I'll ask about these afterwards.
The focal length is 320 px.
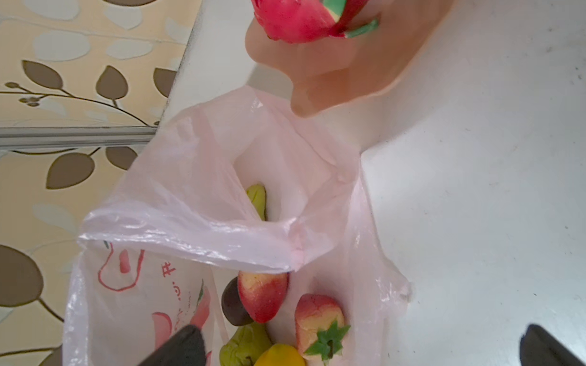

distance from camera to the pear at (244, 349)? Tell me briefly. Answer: Around 444 mm.
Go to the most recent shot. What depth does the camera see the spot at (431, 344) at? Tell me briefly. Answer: About 244 mm from the camera.
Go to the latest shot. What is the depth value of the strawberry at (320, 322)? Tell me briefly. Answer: Looks like 314 mm.
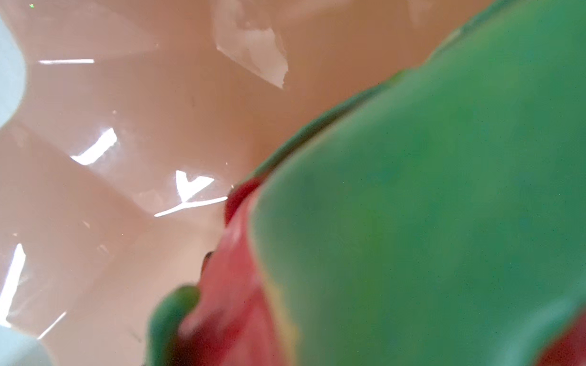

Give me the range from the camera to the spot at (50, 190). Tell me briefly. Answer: 125 mm, roughly.
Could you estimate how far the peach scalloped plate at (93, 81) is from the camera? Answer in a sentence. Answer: It's about 103 mm away.
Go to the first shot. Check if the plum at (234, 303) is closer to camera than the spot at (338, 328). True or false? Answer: False
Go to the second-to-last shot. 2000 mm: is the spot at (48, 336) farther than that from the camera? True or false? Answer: False
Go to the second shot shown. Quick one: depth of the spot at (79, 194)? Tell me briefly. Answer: Maybe 123 mm.
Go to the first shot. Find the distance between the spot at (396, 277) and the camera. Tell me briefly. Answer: Close to 267 mm.
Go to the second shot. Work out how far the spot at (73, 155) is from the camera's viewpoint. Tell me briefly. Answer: Looks like 117 mm.
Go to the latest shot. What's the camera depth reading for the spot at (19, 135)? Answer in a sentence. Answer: It's roughly 119 mm from the lens.
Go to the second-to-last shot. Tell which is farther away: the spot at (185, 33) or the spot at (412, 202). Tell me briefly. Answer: Looks like the spot at (185, 33).
